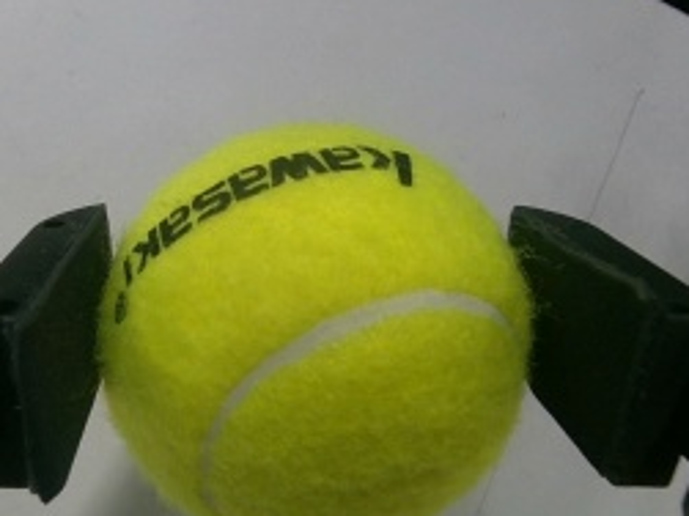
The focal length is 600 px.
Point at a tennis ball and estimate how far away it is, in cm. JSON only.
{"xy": [314, 319], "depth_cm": 7.7}
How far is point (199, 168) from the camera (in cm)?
9.5
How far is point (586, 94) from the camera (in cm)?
23.6
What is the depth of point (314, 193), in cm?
8.4
